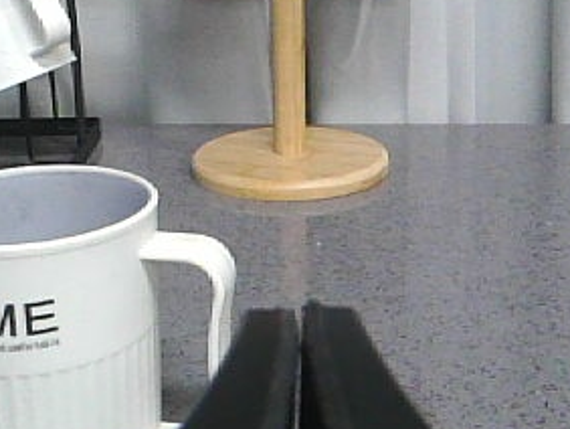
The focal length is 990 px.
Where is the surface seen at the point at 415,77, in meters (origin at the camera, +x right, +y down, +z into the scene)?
(0.099, -0.103, 0.748)

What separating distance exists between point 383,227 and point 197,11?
0.911 ft

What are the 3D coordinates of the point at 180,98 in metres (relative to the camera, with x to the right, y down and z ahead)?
(-0.083, -0.093, 0.788)

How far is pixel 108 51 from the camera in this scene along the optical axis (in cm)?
78.5

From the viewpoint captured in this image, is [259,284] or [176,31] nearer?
[259,284]

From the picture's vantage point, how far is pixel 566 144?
27.68 inches

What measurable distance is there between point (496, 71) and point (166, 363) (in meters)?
0.424

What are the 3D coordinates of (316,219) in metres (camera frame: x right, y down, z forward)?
(0.018, 0.003, 0.582)

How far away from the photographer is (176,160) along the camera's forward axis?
27.60 inches

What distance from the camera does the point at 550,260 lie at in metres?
0.522

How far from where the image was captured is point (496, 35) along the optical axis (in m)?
0.742

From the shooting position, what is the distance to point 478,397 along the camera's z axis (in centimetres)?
39.7

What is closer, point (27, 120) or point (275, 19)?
point (275, 19)

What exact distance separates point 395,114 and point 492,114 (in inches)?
2.95

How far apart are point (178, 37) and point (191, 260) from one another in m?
0.478

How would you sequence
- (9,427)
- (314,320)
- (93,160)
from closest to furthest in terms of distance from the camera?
1. (314,320)
2. (9,427)
3. (93,160)

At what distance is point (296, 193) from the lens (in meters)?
0.617

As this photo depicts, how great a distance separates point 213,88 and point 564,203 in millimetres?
305

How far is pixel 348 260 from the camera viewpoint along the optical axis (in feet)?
1.732

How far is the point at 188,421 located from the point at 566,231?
1.627 feet

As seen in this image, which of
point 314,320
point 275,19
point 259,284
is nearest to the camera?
point 314,320

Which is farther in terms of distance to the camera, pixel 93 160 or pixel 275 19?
pixel 93 160

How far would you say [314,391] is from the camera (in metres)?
0.095
